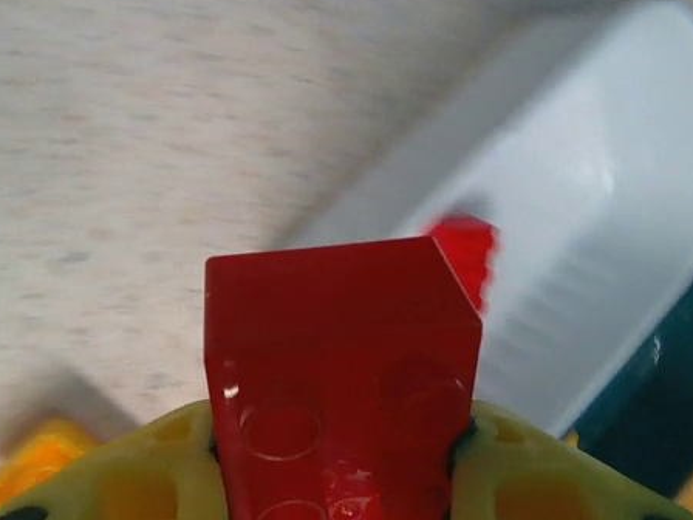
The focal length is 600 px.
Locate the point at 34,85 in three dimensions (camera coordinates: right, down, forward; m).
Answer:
(-0.099, -0.055, 0.185)

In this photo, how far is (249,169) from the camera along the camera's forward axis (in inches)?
9.26

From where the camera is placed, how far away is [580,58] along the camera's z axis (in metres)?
0.228

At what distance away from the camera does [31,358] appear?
215 millimetres

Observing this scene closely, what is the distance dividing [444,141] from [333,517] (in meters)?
0.196

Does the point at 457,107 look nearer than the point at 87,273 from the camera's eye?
No

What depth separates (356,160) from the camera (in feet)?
0.855

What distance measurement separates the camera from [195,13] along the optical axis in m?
0.203

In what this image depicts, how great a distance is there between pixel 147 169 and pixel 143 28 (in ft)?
0.159

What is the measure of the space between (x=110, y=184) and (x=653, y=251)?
0.283 meters

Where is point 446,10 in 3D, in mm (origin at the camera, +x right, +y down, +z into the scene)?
(44, -110, 258)

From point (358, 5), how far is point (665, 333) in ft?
1.134

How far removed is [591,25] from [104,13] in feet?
0.627

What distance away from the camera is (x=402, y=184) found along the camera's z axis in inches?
9.57

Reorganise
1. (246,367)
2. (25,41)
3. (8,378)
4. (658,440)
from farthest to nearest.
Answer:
(658,440), (8,378), (25,41), (246,367)

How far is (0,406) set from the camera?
21.5 centimetres

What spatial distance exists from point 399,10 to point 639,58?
125 mm

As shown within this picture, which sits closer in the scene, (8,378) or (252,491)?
(252,491)

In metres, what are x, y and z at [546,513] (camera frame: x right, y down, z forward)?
(0.021, 0.026, 0.065)

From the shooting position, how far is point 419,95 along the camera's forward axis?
0.266m

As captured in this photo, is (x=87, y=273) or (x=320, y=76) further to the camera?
(x=320, y=76)

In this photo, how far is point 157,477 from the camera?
6.9 centimetres

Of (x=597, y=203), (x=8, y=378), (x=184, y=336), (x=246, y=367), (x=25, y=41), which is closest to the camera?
(x=246, y=367)
